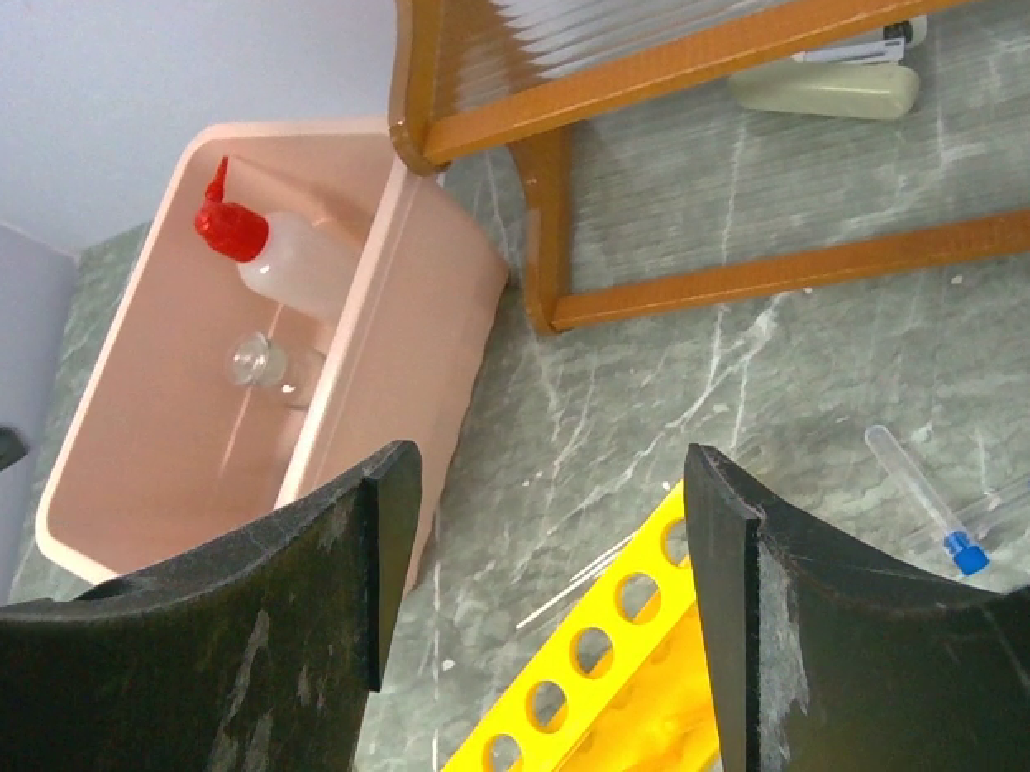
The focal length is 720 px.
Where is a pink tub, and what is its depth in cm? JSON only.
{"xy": [187, 453], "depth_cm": 50.3}
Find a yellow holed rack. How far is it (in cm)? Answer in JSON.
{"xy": [630, 723], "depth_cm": 36.9}
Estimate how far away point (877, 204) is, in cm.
40.5
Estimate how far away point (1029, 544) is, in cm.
32.8
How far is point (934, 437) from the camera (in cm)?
35.8
